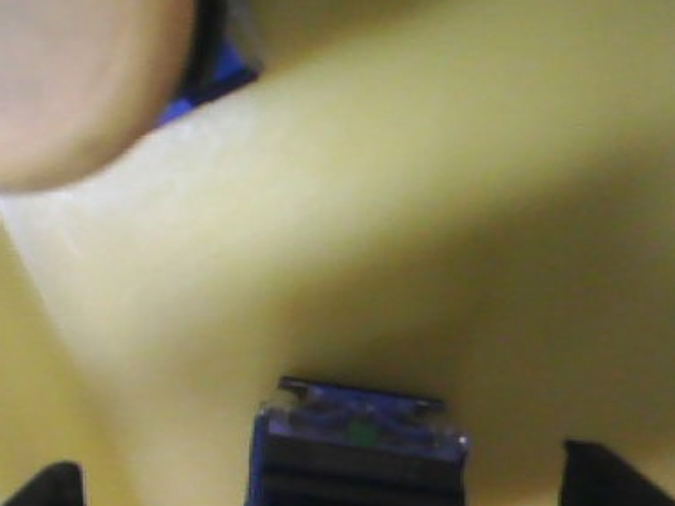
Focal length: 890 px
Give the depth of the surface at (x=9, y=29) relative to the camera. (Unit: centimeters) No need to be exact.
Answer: 8 centimeters
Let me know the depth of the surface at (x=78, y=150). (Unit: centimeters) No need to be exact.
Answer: 9 centimeters
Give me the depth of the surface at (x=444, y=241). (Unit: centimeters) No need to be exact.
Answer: 17 centimeters
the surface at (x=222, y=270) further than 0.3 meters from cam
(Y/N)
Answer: N
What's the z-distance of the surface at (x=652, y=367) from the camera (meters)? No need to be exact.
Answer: 0.17 meters
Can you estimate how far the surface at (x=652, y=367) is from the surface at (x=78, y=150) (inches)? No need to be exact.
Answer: 5 inches
